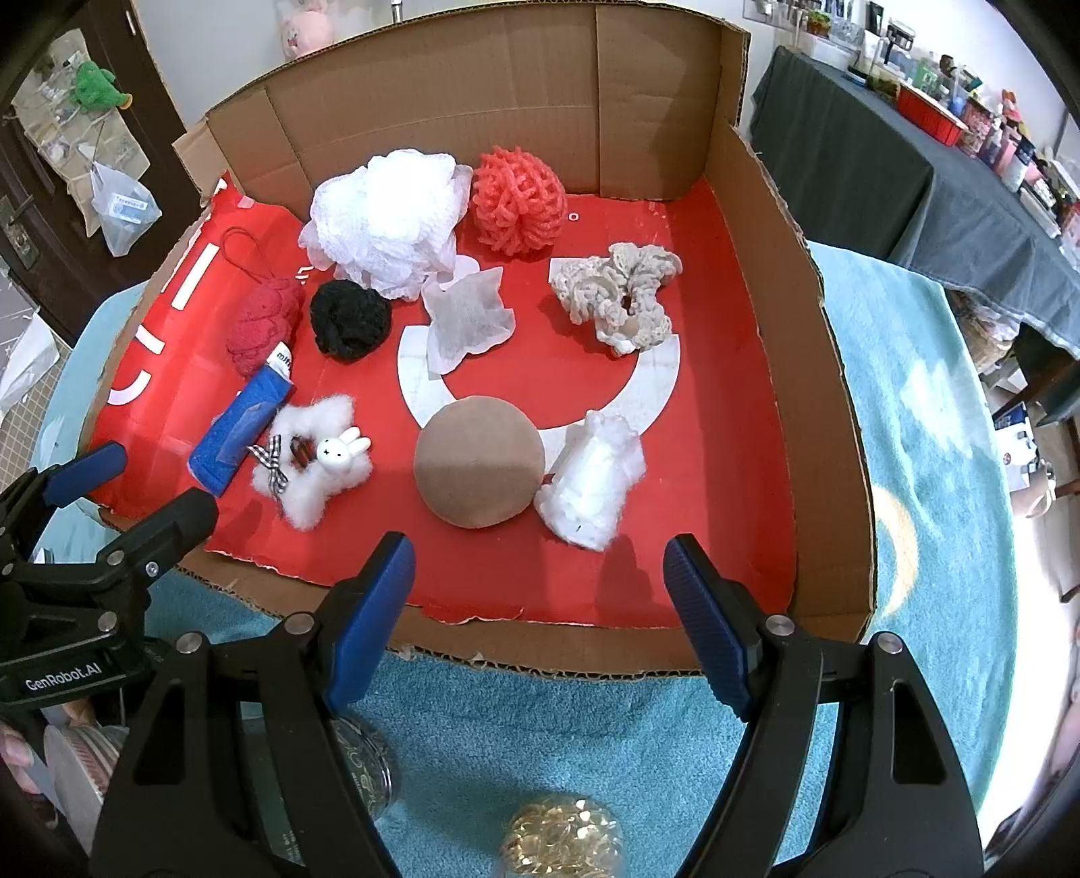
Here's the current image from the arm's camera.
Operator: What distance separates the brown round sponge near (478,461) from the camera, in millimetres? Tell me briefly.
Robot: 161mm or so.
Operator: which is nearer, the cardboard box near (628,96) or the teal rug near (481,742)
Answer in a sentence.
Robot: The teal rug sits closer.
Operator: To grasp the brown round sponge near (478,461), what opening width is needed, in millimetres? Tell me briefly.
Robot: The brown round sponge near (478,461): about 53mm.
